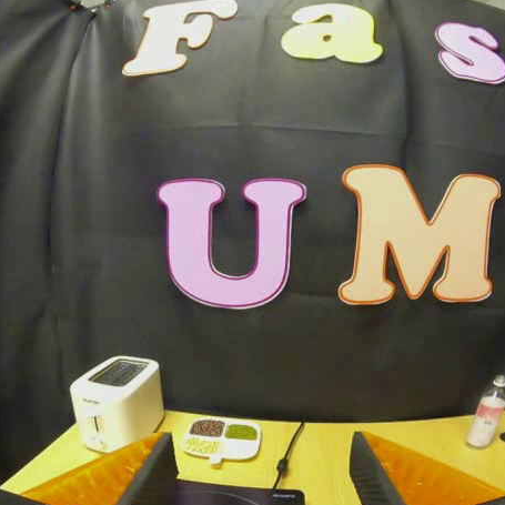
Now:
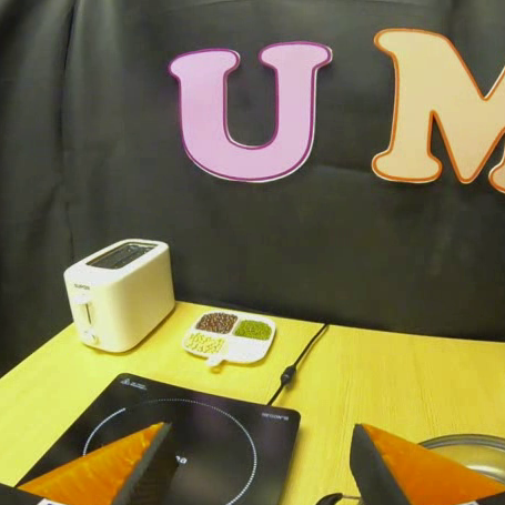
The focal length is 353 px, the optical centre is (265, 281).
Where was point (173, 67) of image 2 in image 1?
[162, 193]
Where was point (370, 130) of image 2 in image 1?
[336, 260]
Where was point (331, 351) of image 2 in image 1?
[311, 444]
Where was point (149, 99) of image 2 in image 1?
[136, 219]
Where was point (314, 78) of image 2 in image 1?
[290, 215]
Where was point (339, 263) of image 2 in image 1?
[310, 371]
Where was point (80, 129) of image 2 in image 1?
[69, 244]
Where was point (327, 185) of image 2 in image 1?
[300, 309]
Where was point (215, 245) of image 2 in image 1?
[199, 362]
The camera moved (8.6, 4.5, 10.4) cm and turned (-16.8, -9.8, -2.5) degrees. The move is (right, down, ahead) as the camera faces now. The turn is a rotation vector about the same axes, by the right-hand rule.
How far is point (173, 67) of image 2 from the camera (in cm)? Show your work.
Same point in image 1: (162, 193)
Lens distortion: too large to triangulate
Depth by eye ≈ 53.3 cm
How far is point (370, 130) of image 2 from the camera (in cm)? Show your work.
Same point in image 1: (336, 260)
Lens distortion: too large to triangulate
Depth by eye ≈ 49.9 cm
